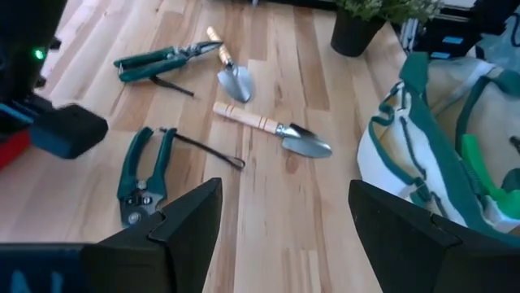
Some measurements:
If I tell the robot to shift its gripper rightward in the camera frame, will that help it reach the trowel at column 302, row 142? Yes.
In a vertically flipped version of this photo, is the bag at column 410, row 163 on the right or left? Right.
